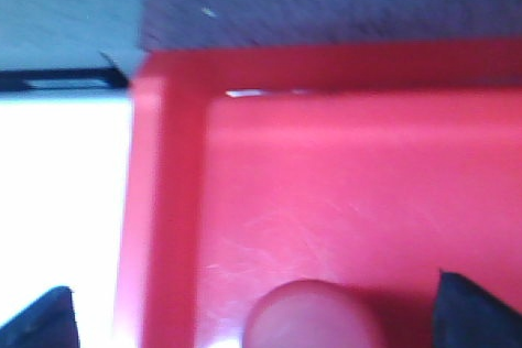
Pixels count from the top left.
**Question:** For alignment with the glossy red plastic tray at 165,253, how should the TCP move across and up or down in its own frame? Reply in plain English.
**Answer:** Move 37 millimetres left and 32 millimetres down.

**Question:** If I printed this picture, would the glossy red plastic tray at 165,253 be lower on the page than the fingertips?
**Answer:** No.

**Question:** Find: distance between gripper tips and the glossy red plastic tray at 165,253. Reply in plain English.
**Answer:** That's about 100 millimetres.

